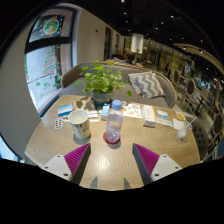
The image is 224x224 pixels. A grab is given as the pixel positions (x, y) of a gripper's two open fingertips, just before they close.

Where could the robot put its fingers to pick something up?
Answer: [[107, 107], [124, 113]]

